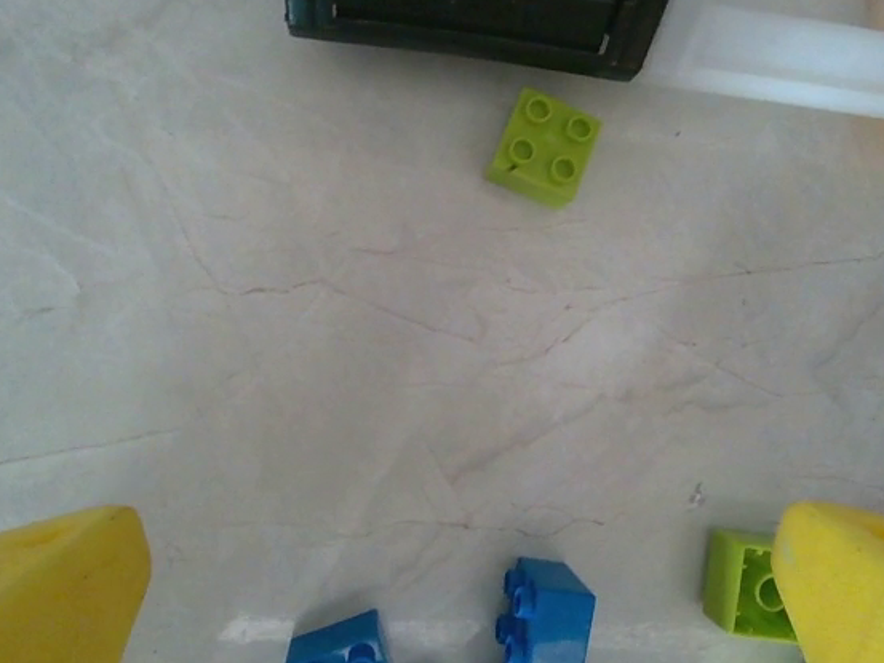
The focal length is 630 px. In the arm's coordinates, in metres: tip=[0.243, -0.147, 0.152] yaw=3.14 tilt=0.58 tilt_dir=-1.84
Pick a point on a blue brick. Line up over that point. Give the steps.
Blue brick: pixel (344, 651)
Spot straight below the gripper: (392, 438)
Error right in the picture ≈ -0.017 m
Error up in the picture ≈ -0.065 m
Picture right, in the arm's axes = (cos(yaw), sin(yaw)) = (cos(3.14), sin(3.14)) = (-1.000, 0.002)
Picture up, in the arm's axes = (-sin(yaw), cos(yaw)) = (-0.002, -1.000)
Move = error right * picture right + error up * picture up = -0.017 * (-1.000, 0.002) + (-0.065) * (-0.002, -1.000) = (0.017, 0.065) m
Goal = tip + move = (0.243, -0.147) + (0.017, 0.065) = (0.260, -0.082) m
Distance to move = sqrt(0.017^2 + 0.065^2) = 0.067 m
Already lined up (within 0.02 m)? 0.067 >= 0.02, so no
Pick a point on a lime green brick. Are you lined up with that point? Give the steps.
Lime green brick: pixel (547, 146)
Spot straight below the gripper: (392, 438)
Error right in the picture ≈ 0.053 m
Error up in the picture ≈ 0.102 m
Picture right, in the arm's axes = (cos(yaw), sin(yaw)) = (cos(3.14), sin(3.14)) = (-1.000, 0.002)
Picture up, in the arm's axes = (-sin(yaw), cos(yaw)) = (-0.002, -1.000)
Move = error right * picture right + error up * picture up = 0.053 * (-1.000, 0.002) + 0.102 * (-0.002, -1.000) = (-0.053, -0.102) m
Goal = tip + move = (0.243, -0.147) + (-0.053, -0.102) = (0.190, -0.249) m
Distance to move = sqrt((-0.053)^2 + (-0.102)^2) = 0.115 m
Lined up (within 0.02 m)? 0.115 >= 0.02, so no
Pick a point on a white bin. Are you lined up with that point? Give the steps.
White bin: pixel (742, 34)
Spot straight below the gripper: (392, 438)
Error right in the picture ≈ 0.112 m
Error up in the picture ≈ 0.133 m
Picture right, in the arm's axes = (cos(yaw), sin(yaw)) = (cos(3.14), sin(3.14)) = (-1.000, 0.002)
Picture up, in the arm's axes = (-sin(yaw), cos(yaw)) = (-0.002, -1.000)
Move = error right * picture right + error up * picture up = 0.112 * (-1.000, 0.002) + 0.133 * (-0.002, -1.000) = (-0.112, -0.133) m
Goal = tip + move = (0.243, -0.147) + (-0.112, -0.133) = (0.131, -0.280) m
Distance to move = sqrt((-0.112)^2 + (-0.133)^2) = 0.174 m
Lined up (within 0.02 m)? 0.174 >= 0.02, so no
